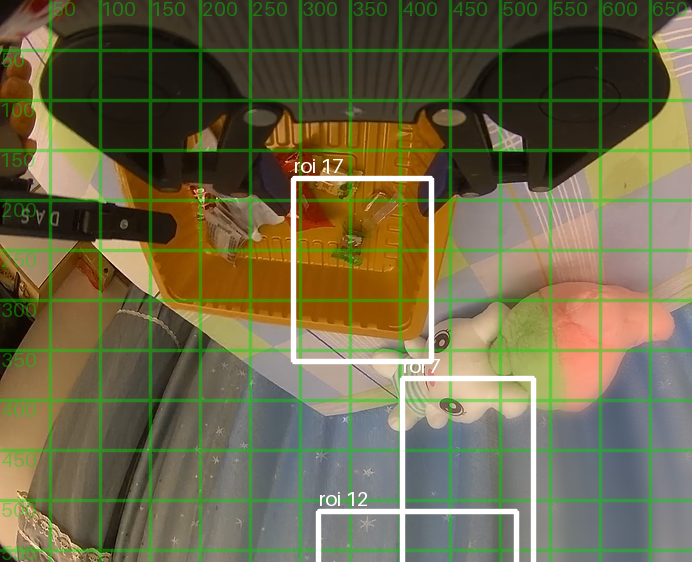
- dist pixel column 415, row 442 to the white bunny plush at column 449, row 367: 323 mm.
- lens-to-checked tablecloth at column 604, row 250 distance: 278 mm.
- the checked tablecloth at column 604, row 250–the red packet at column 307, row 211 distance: 320 mm.
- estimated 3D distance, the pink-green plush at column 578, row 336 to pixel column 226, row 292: 350 mm.
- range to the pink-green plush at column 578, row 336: 241 mm.
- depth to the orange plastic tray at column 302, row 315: 308 mm.
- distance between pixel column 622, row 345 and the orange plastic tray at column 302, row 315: 333 mm.
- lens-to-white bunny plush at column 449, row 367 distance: 331 mm.
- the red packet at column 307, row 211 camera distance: 269 mm.
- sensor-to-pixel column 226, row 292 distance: 321 mm.
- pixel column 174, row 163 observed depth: 74 mm.
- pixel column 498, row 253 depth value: 307 mm.
